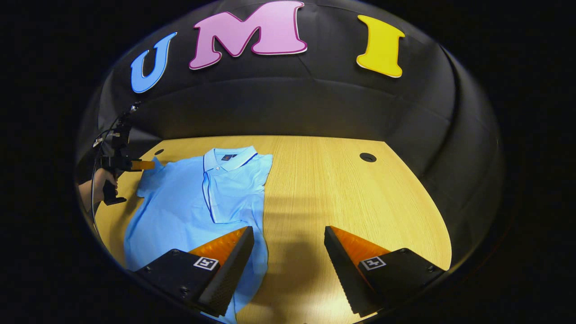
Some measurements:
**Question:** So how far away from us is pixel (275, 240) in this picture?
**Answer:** 0.206 m

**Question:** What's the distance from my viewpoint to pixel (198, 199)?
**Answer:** 0.267 m

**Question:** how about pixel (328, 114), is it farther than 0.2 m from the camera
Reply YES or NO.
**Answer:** YES

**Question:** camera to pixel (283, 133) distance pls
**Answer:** 0.526 m

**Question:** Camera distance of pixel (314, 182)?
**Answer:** 0.321 m

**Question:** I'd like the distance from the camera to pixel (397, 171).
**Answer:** 0.342 m

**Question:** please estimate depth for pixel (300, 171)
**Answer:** 0.357 m

